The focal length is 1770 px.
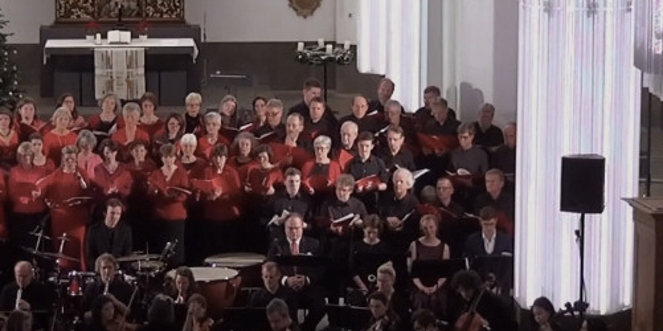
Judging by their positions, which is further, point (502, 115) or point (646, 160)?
point (502, 115)

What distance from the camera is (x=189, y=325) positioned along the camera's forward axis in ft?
40.0

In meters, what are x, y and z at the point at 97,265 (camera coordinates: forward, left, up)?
(13.31, 1.77, -0.76)

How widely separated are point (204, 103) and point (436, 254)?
13663 mm

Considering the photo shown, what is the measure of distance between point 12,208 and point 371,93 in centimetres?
1332

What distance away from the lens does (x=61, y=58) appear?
27.2m

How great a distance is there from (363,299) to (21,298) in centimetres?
255

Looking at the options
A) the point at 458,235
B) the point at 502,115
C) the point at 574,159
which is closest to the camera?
the point at 574,159

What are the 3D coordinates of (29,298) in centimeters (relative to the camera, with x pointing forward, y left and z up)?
(1310, 225, -99)

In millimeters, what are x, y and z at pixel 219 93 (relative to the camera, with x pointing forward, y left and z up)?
(28786, 1823, 1172)

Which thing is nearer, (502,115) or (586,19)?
(586,19)

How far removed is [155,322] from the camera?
39.3 feet

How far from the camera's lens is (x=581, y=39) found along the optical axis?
13674mm

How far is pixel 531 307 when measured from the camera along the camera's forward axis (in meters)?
13.9

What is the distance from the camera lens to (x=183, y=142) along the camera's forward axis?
16.3 meters

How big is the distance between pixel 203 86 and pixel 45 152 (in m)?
12.1

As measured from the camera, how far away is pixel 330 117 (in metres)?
18.7

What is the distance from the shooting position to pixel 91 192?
15.6 meters

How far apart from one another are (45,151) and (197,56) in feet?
37.3

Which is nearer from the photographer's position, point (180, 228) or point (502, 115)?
point (180, 228)

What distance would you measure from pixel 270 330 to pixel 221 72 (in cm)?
1823

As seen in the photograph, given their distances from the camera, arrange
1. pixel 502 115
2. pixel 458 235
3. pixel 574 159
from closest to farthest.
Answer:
pixel 574 159 < pixel 458 235 < pixel 502 115

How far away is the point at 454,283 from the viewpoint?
13050 mm
